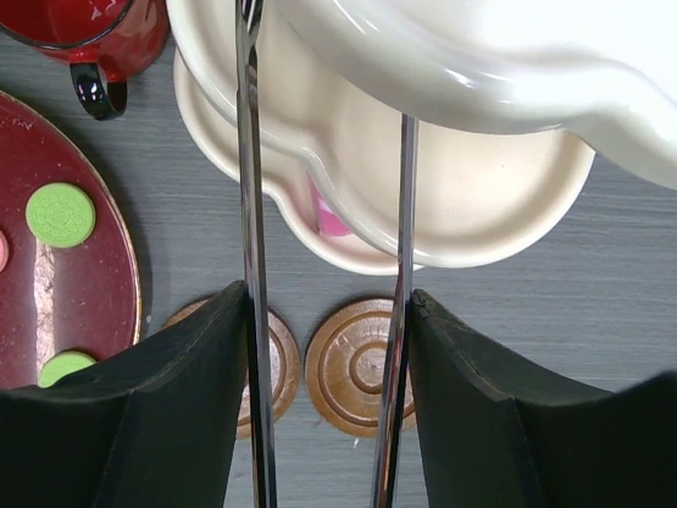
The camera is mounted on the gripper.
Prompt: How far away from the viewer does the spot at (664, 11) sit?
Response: 10.1 cm.

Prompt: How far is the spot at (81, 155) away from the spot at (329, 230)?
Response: 16.9 cm.

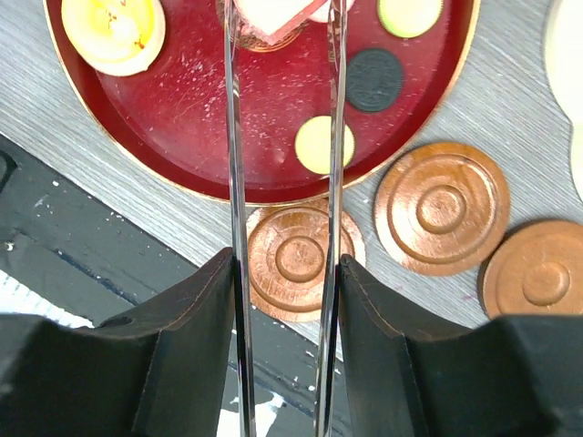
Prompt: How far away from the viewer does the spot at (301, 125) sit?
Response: 28.0 cm.

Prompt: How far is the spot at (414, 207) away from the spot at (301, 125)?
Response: 11.2 cm.

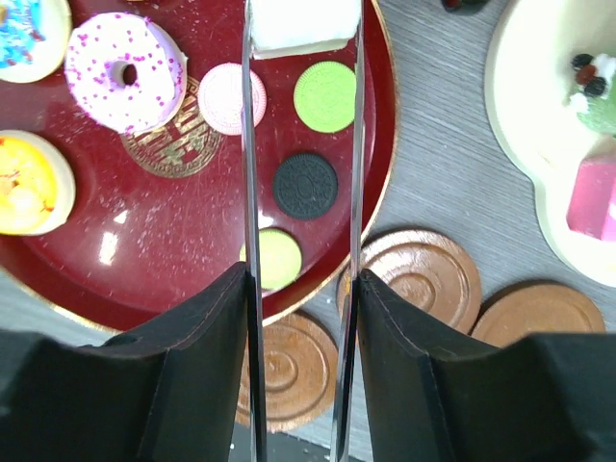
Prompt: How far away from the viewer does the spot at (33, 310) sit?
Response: 29.2 cm.

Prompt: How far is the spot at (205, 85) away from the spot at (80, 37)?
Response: 7.1 cm.

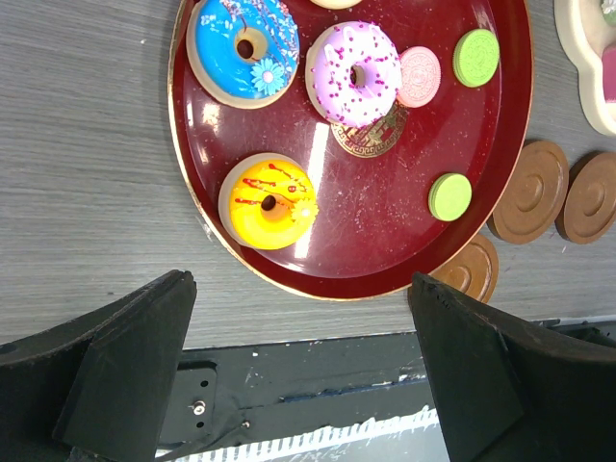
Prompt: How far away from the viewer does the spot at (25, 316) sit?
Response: 24.5 cm.

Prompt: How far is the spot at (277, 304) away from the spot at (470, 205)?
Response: 20.3 cm.

